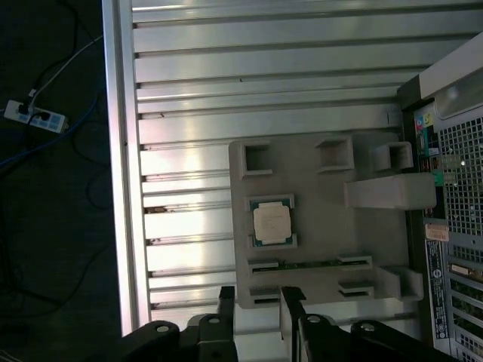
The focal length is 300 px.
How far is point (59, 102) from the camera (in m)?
1.18
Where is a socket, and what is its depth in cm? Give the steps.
Position in the image: (56, 124)
Opposite edges: (33, 126), (39, 108)
Apparent span = √((39 − 33)² + (126 − 108)²) = 19 px
Physical span ≈ 7.3 cm
Depth = focal length × physical span ÷ apparent span = 300 × 7.3 ÷ 19 = 115.3 cm
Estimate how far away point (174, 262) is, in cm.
36.9
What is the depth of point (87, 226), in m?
1.16
